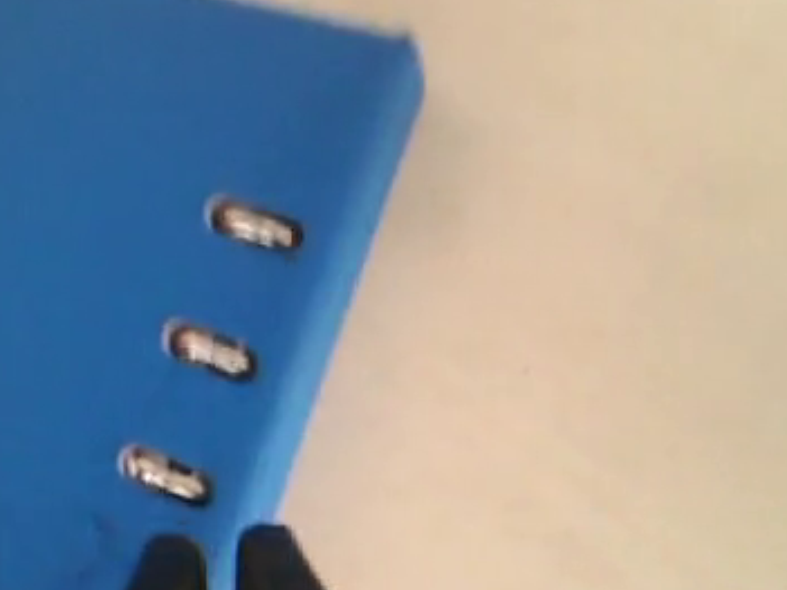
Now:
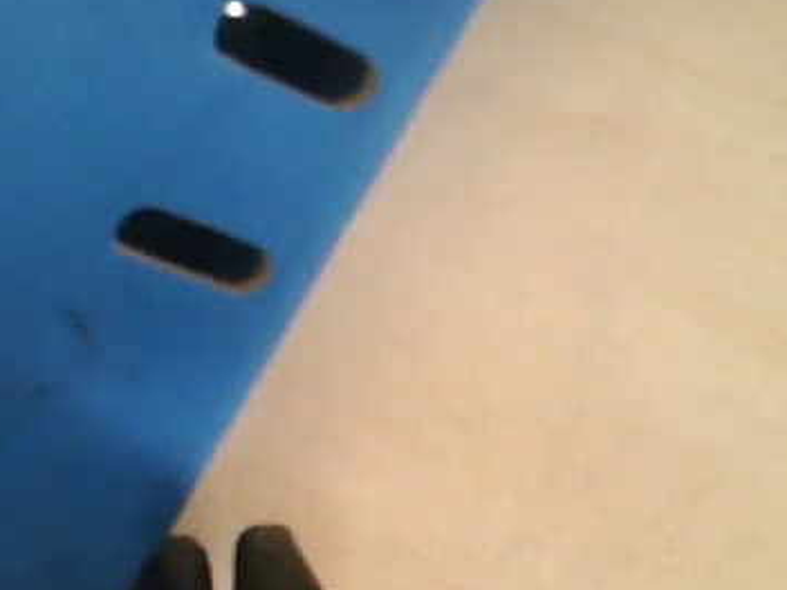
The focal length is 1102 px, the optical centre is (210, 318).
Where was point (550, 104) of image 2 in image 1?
out of view
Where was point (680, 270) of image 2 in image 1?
out of view
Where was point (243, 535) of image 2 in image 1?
on the gripper
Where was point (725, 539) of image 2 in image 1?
out of view
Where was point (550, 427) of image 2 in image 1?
out of view
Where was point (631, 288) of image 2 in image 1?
out of view
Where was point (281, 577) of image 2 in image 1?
on the gripper
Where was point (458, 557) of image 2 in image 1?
out of view
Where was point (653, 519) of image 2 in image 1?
out of view
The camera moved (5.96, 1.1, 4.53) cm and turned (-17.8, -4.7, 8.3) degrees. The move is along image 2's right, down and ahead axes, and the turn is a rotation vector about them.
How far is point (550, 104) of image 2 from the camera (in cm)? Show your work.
In image 1: out of view, so can't triangulate
Depth ≈ 11.0 cm
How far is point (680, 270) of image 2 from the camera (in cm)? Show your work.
In image 1: out of view, so can't triangulate
Depth ≈ 11.0 cm
